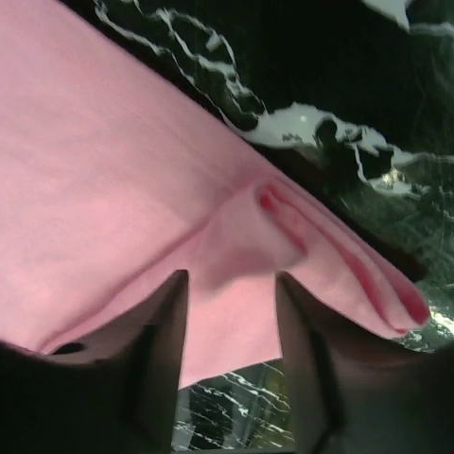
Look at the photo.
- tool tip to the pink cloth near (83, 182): 86 mm
